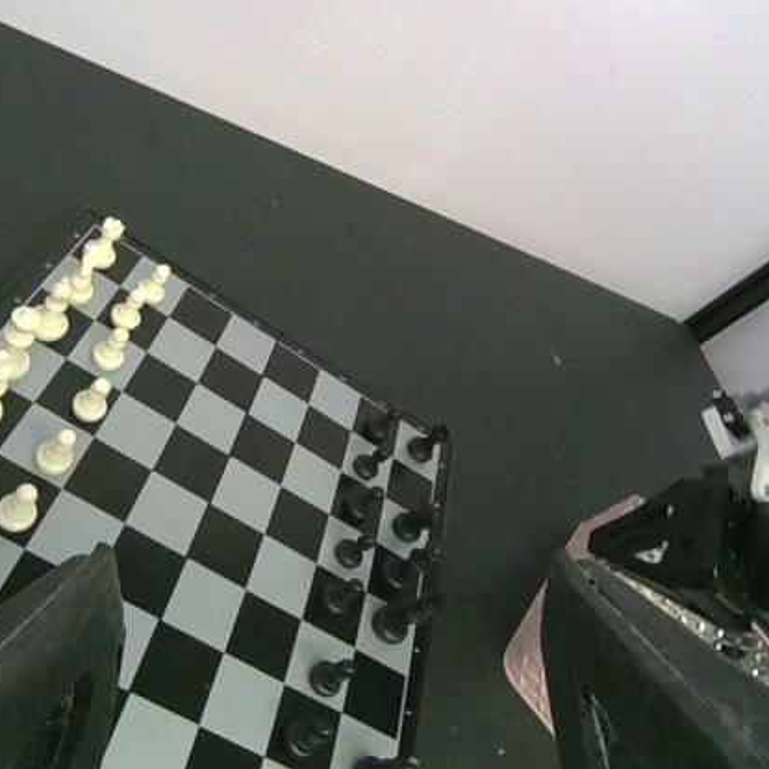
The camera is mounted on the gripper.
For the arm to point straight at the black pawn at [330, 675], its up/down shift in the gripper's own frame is 20.6 cm down.
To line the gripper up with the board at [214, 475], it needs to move 6.3 cm left.
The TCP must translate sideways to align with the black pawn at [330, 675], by 0.3 cm left.
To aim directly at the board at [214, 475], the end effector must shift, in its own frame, down.
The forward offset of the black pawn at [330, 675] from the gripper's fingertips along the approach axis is 16.0 cm.
